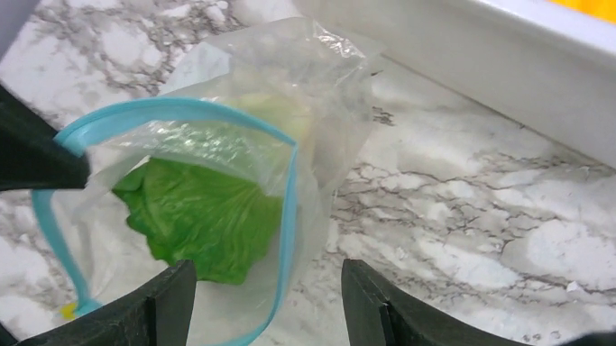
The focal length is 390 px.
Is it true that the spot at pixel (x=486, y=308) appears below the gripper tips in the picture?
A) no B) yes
B

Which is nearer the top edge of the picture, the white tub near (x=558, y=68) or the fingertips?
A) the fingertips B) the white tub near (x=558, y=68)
B

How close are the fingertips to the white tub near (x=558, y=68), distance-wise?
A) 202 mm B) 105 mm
A

